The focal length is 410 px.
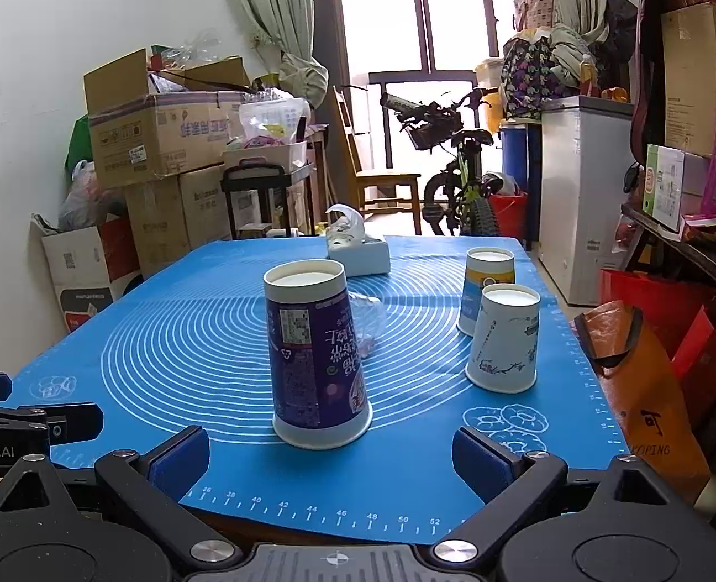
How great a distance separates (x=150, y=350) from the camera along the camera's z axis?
0.45m

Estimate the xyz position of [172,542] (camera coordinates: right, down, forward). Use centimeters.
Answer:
(-3.0, 4.0, 5.3)

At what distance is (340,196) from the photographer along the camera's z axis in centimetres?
238.5

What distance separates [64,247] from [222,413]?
1214 millimetres

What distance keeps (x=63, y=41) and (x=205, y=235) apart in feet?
3.45

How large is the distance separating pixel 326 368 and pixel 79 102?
5.340 feet

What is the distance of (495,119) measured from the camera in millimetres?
2325

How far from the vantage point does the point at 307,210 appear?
1.93 m

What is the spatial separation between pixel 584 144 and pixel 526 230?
953mm

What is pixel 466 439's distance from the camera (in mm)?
124

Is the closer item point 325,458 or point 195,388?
point 325,458

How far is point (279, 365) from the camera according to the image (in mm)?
276

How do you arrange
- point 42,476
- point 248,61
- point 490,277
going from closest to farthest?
1. point 42,476
2. point 490,277
3. point 248,61

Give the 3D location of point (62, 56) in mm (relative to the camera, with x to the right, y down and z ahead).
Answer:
(-1081, -928, 1069)

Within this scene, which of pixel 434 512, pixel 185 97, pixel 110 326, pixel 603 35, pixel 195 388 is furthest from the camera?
pixel 603 35

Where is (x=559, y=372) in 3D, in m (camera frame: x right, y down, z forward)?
(0.193, 0.073, 0.355)

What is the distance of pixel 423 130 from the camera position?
1.63 meters

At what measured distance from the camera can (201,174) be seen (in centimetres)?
108.0

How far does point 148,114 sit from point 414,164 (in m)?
2.60

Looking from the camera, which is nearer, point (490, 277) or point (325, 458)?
point (325, 458)

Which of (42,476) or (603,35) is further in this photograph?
(603,35)

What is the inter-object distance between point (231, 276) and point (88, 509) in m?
0.63

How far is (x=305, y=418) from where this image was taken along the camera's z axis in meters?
0.28
